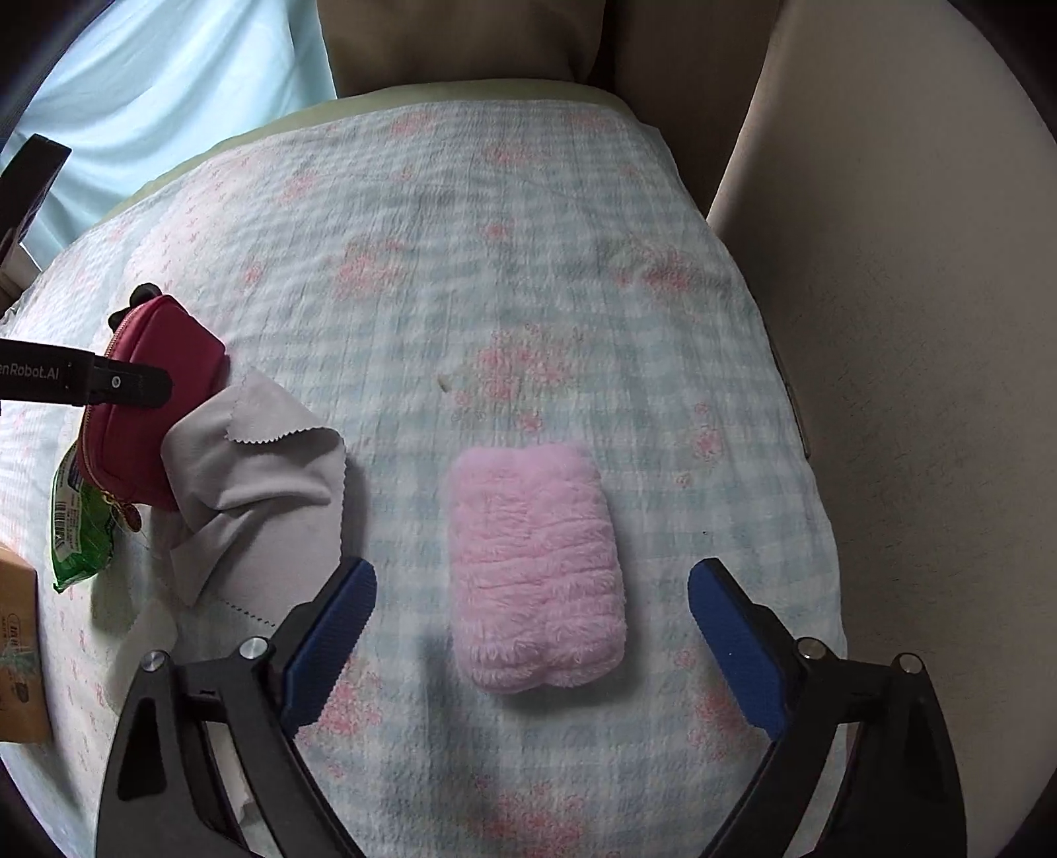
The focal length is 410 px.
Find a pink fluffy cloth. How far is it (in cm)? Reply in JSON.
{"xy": [537, 585], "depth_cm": 10.7}
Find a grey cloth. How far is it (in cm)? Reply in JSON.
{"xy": [255, 468], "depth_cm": 15.0}
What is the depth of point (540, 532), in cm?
11.2
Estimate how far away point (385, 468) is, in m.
0.157
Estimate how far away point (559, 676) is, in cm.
10.5
